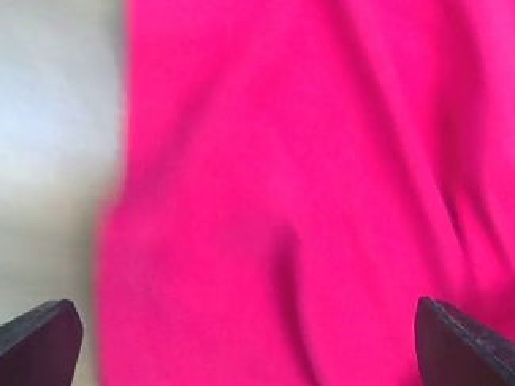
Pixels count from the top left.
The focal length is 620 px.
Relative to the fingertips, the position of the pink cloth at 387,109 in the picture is higher.
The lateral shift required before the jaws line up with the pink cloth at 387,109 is 61 mm to the right.
